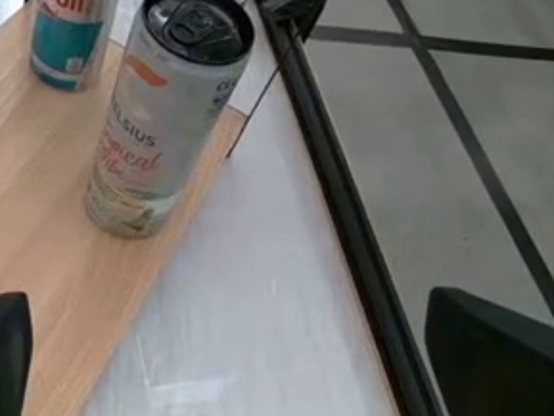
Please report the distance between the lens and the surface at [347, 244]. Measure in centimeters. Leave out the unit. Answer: 52.5
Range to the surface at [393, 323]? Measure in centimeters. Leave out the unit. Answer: 48.6
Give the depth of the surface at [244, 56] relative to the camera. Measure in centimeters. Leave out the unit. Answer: 29.1
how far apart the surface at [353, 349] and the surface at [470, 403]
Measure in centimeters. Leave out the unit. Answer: 38.7
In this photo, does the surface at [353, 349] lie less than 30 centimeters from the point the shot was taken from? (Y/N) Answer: N
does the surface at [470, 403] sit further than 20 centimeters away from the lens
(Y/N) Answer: N
